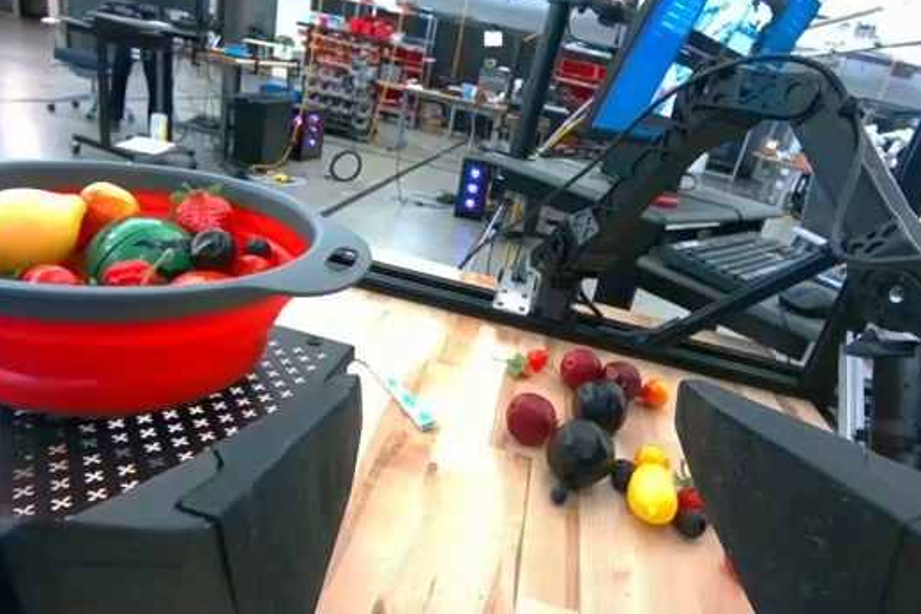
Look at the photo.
Query: What forward distance along the gripper's axis separates the fingertips from the berry located at (690, 522)?
Result: Approximately 28.0 centimeters
Query: After a 10 centimeters push forward along its pointing axis, is the end effector still shy of the yellow fruit located at (23, 222)?
Result: Yes
Query: How far are the pincers' tips from the red bowl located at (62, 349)?
Result: Approximately 18.7 centimeters
Query: Looking at the gripper, is the yellow fruit located at (23, 222) off to its left or its right?
Result: Left
Query: Camera frame question: should the TCP go up or down to point at the berry located at (690, 522)?
Result: Down
Query: What left-right shift would put the TCP in line with the berry located at (690, 522)?
Result: Right by 16.9 centimeters
